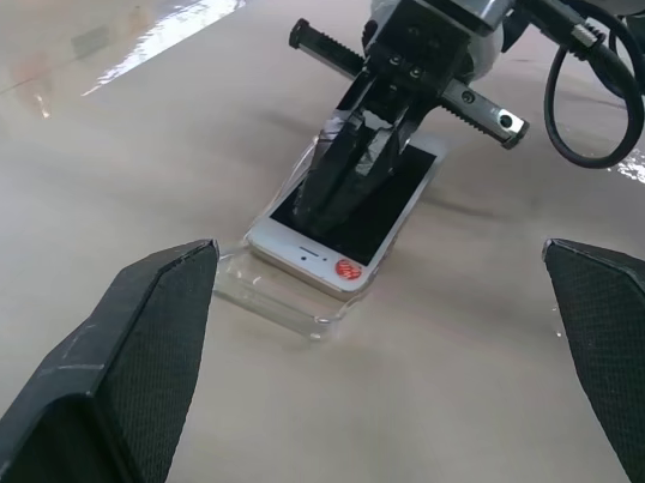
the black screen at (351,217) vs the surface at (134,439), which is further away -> The black screen at (351,217)
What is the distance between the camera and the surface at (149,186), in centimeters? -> Around 22.0 centimeters
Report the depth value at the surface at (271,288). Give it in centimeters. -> Around 19.0 centimeters
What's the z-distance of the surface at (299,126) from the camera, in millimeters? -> Around 269 millimeters
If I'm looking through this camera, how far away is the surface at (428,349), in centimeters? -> Around 17.8 centimeters
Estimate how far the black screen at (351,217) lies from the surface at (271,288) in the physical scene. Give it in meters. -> Around 0.051 meters
